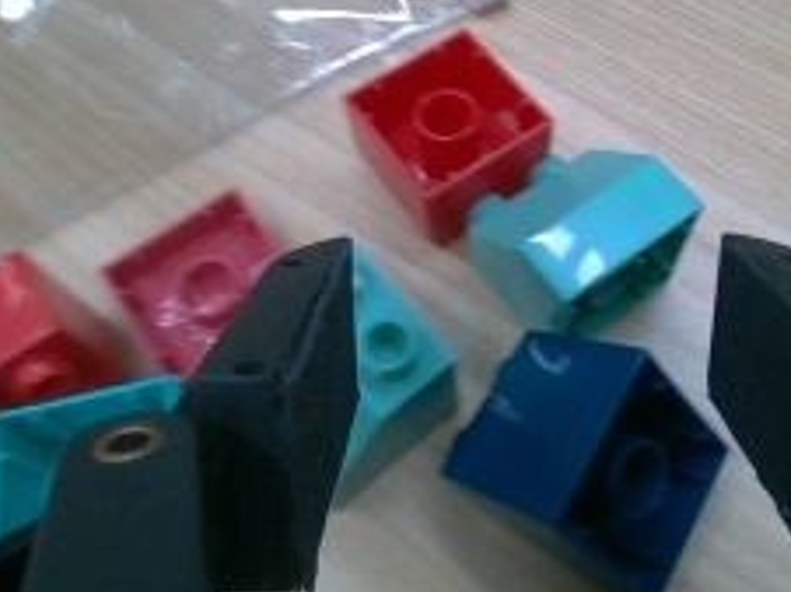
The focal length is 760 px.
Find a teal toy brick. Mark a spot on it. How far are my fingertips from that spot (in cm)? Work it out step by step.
Where the fingertips would meet: at (531, 283), depth ≈ 11.2 cm
Teal toy brick: at (572, 243), depth ≈ 13.4 cm
Forward = object depth - fingertip depth = 13.4 - 11.2 = 2.2 cm
Right of the fingertips ≈ 0.9 cm
Down from the fingertips ≈ -0.6 cm
Distance = √(forward² + right² + down²) = √(2.2² + 0.9² + (-0.6)²) = 2.5 cm
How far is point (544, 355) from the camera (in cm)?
13.4
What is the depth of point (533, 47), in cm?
19.0
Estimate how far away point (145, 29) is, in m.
0.20
